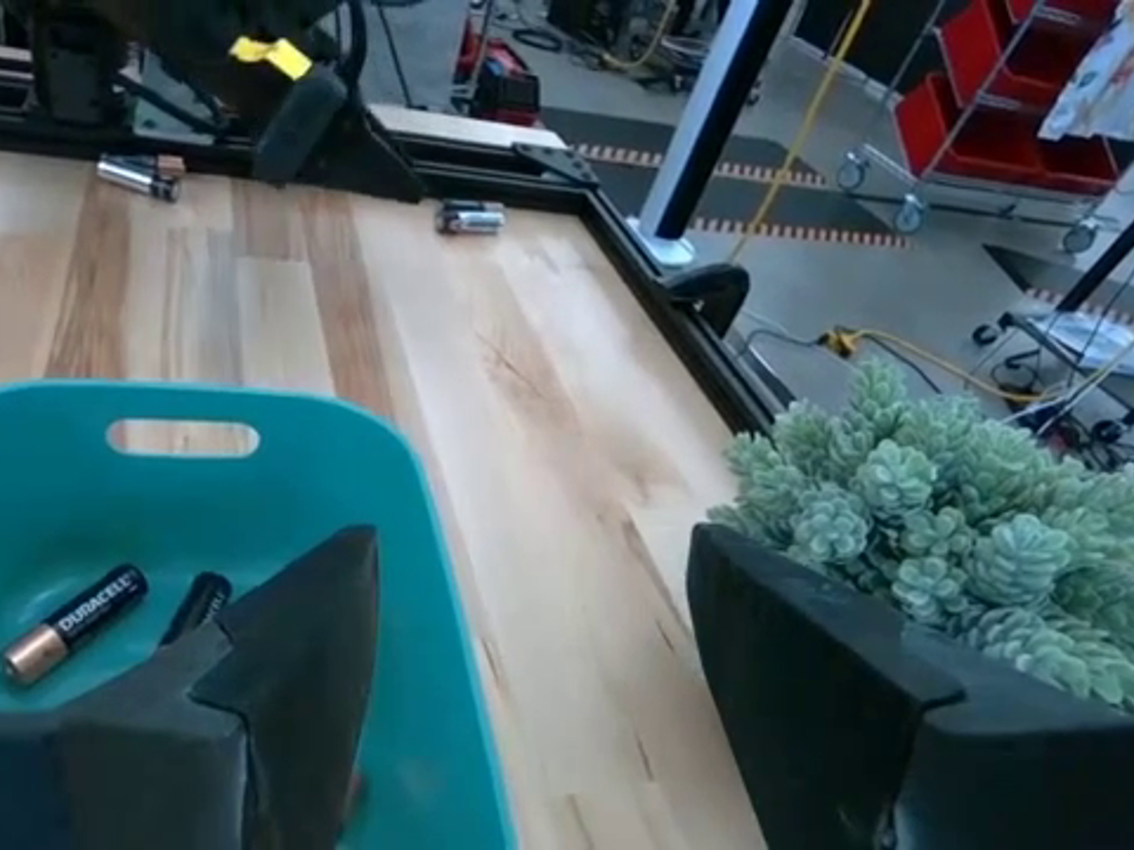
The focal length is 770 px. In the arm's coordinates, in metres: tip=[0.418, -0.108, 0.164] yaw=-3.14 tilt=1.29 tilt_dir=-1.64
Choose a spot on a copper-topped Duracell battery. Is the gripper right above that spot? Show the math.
Copper-topped Duracell battery: at (29, 659)
Spot straight below the gripper: below the image
Offset right in the image ≈ -0.110 m
Offset up in the image ≈ 0.066 m
Image right, in the arm's axes = (cos(yaw), sin(yaw)) = (cos(-3.14), sin(-3.14)) = (-1.000, -0.002)
Image up, in the arm's axes = (-sin(yaw), cos(yaw)) = (0.002, -1.000)
Move = offset right · image right + offset up · image up = -0.110 · (-1.000, -0.002) + 0.066 · (0.002, -1.000) = (0.110, -0.066) m
Target = tip + move = (0.418, -0.108) + (0.110, -0.066) = (0.528, -0.174) m
Distance to move = √(0.110² + (-0.066)²) = 0.128 m
Lined up (within 0.02 m)? 0.128 ≥ 0.02, so no
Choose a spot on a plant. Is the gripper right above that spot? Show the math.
Plant: at (906, 494)
Spot straight below the gripper: below the image
Offset right in the image ≈ 0.127 m
Offset up in the image ≈ 0.083 m
Image right, in the arm's axes = (cos(yaw), sin(yaw)) = (cos(-3.14), sin(-3.14)) = (-1.000, -0.002)
Image up, in the arm's axes = (-sin(yaw), cos(yaw)) = (0.002, -1.000)
Move = offset right · image right + offset up · image up = 0.127 · (-1.000, -0.002) + 0.083 · (0.002, -1.000) = (-0.127, -0.083) m
Target = tip + move = (0.418, -0.108) + (-0.127, -0.083) = (0.291, -0.191) m
Distance to move = √((-0.127)² + (-0.083)²) = 0.152 m
Lined up (within 0.02 m)? 0.152 ≥ 0.02, so no
